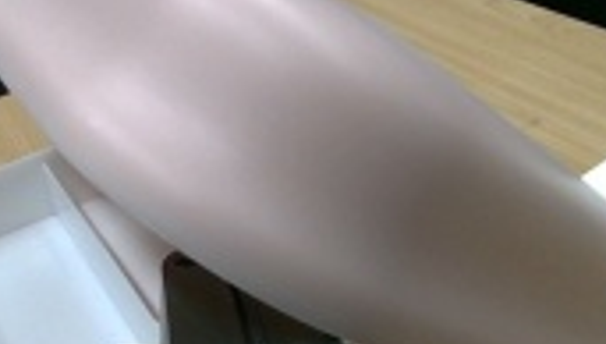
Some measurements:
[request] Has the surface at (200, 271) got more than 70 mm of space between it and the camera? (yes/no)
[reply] yes
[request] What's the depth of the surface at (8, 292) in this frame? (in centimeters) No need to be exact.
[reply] Looks like 26 cm.
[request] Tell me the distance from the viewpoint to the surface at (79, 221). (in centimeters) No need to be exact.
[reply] Around 27 cm.
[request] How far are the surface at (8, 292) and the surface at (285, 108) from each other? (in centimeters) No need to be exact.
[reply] Around 22 cm, point to point.
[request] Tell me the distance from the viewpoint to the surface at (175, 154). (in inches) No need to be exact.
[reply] I'd estimate 3 in.
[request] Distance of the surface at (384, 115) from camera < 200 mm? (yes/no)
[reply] yes
